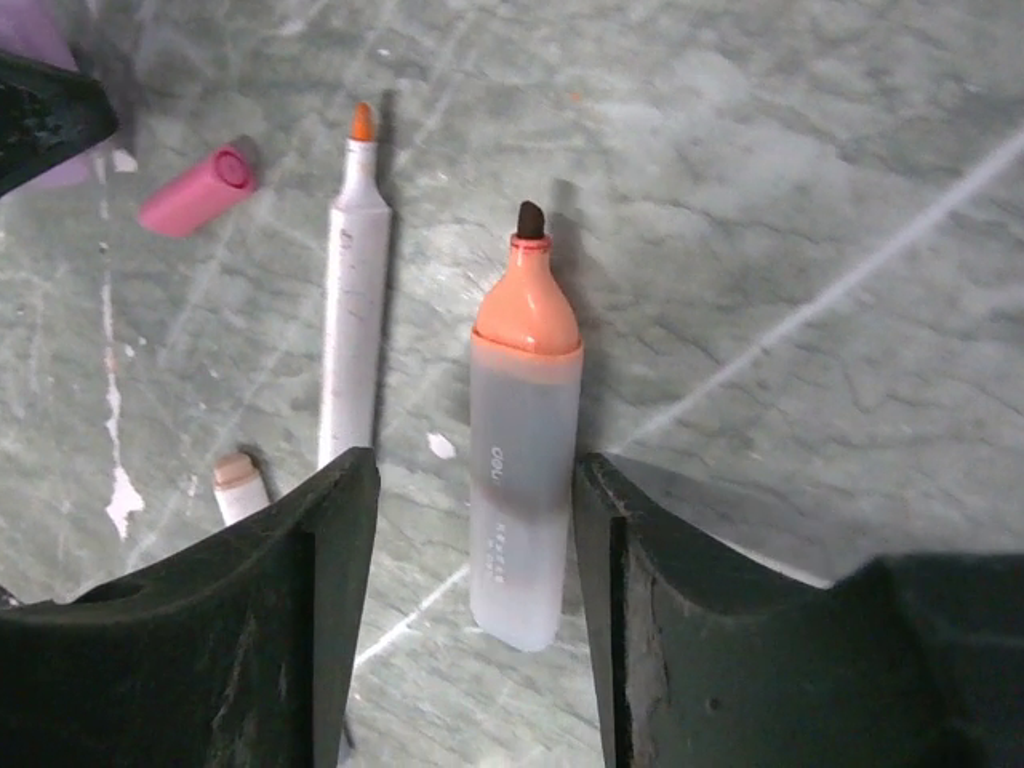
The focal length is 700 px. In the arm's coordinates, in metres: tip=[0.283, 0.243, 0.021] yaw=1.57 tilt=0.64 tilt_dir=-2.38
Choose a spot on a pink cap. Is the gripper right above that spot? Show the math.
Pink cap: pixel (218, 183)
Going straight down, the gripper lands at: (475, 467)
Gap right in the image ~ -0.066 m
Gap up in the image ~ 0.055 m
Image right, in the arm's axes = (cos(yaw), sin(yaw)) = (cos(1.57), sin(1.57)) = (0.001, 1.000)
Image up, in the arm's axes = (-sin(yaw), cos(yaw)) = (-1.000, 0.001)
Move = gap right * image right + gap up * image up = -0.066 * (0.001, 1.000) + 0.055 * (-1.000, 0.001) = (-0.055, -0.066) m
Target = tip + move = (0.283, 0.243) + (-0.055, -0.066) = (0.228, 0.177) m
Distance to move = sqrt((-0.055)**2 + (-0.066)**2) = 0.086 m
Lined up (within 0.02 m)? 0.086 >= 0.02, so no
